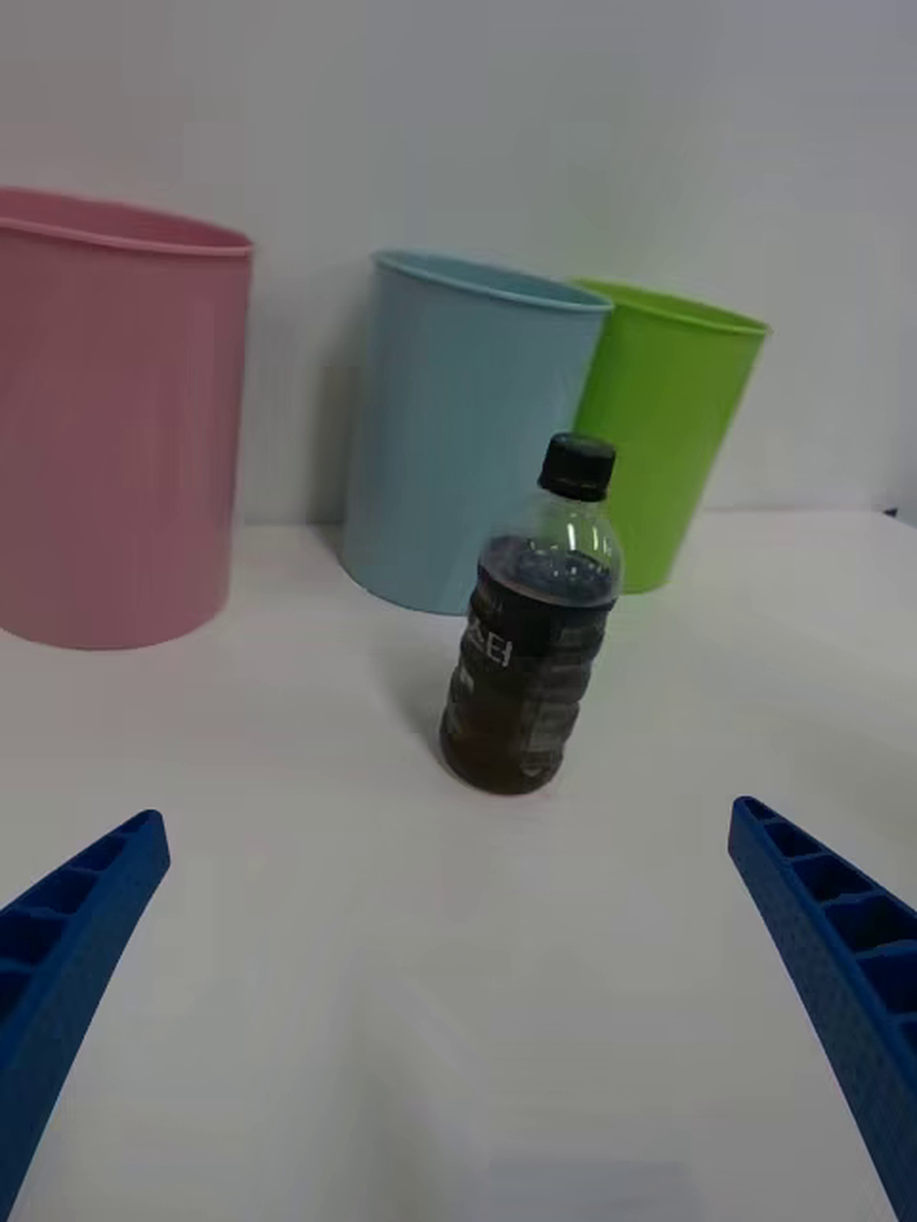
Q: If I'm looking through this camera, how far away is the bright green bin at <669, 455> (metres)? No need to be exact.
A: ~0.56 metres
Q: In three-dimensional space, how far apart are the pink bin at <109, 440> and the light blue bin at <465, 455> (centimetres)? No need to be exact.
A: ~21 centimetres
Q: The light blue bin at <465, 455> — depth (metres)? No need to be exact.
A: ~0.48 metres
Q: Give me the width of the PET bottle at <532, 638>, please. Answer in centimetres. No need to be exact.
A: ~7 centimetres
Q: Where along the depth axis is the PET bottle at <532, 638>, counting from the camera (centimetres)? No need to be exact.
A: ~35 centimetres
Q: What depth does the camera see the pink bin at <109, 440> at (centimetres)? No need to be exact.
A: ~37 centimetres
